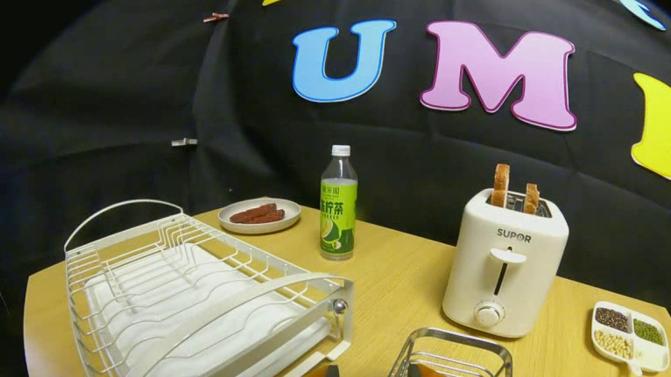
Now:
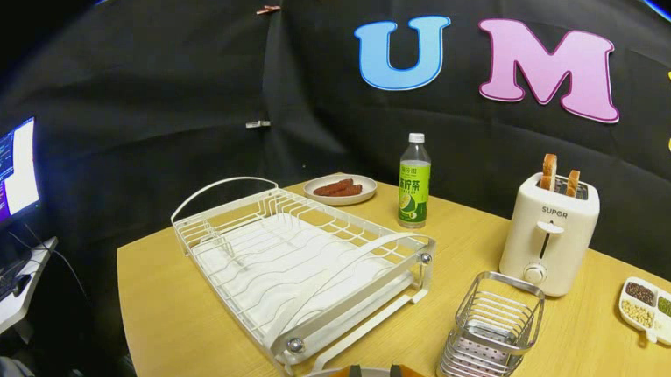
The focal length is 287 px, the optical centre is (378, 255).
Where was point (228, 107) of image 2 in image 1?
[156, 122]
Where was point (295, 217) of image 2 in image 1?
[198, 248]
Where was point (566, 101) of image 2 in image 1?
[517, 108]
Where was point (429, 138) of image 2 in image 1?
[357, 152]
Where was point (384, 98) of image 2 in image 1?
[315, 111]
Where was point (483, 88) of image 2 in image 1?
[425, 96]
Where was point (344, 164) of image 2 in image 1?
[270, 186]
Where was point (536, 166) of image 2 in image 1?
[484, 181]
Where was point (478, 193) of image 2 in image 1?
[416, 216]
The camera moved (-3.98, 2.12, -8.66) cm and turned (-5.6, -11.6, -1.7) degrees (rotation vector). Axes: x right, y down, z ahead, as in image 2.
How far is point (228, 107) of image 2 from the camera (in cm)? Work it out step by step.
Same point in image 1: (156, 122)
Lens distortion: too large to triangulate
Depth by eye ≈ 79.7 cm
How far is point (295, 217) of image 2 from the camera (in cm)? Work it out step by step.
Same point in image 1: (198, 248)
Lens distortion: too large to triangulate
Depth by eye ≈ 59.1 cm
